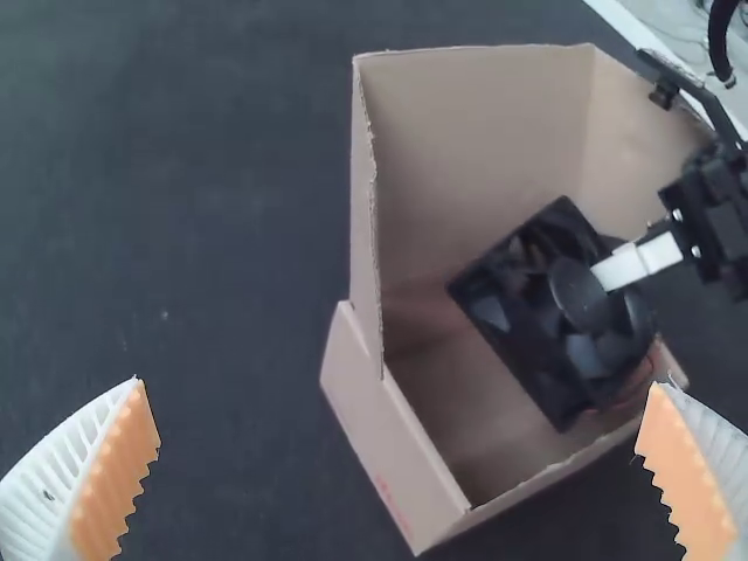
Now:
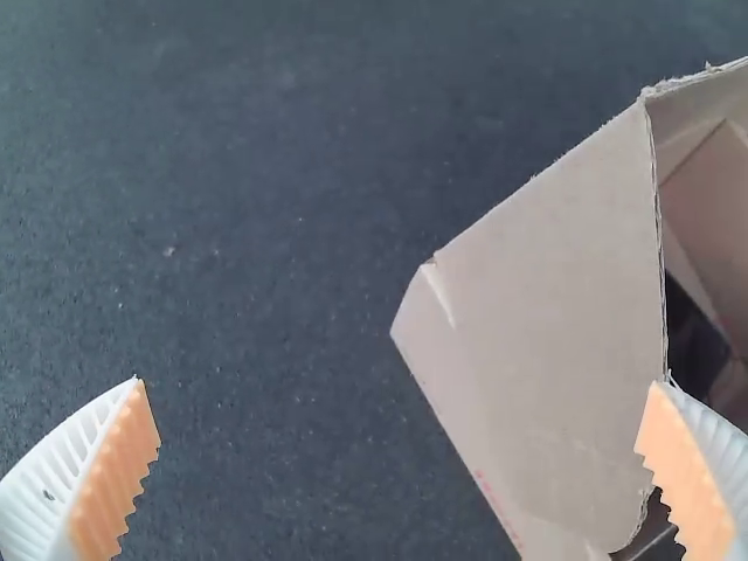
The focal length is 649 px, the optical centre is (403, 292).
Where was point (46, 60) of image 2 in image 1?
[74, 162]
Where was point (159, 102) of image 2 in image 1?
[162, 211]
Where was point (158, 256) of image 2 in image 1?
[155, 316]
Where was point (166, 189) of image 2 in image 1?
[164, 272]
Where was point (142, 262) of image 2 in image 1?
[142, 318]
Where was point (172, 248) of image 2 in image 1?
[166, 312]
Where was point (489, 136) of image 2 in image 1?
hidden
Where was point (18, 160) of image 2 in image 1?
[49, 232]
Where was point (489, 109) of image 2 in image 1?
hidden
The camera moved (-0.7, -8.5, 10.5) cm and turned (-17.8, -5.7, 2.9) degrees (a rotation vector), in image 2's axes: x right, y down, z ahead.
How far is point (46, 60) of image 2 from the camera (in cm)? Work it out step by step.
Same point in image 1: (74, 162)
Lens distortion: too large to triangulate
Estimated depth: about 32.9 cm
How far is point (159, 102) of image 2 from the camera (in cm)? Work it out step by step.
Same point in image 1: (162, 211)
Lens distortion: too large to triangulate
Estimated depth: about 32.6 cm
